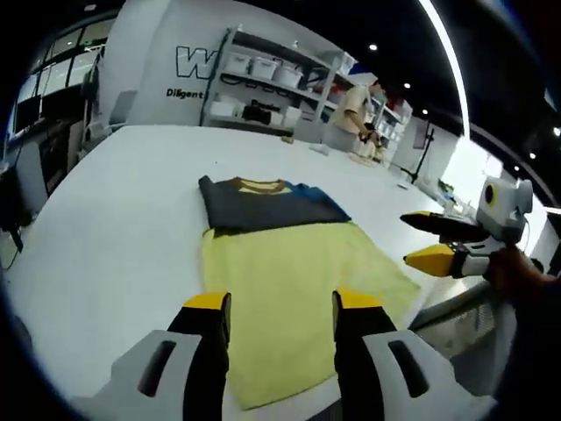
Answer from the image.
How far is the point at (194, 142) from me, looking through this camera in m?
Maybe 0.643 meters.
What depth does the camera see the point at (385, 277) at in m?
Roughly 0.295 meters.
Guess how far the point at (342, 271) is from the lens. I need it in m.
0.285 meters, roughly.
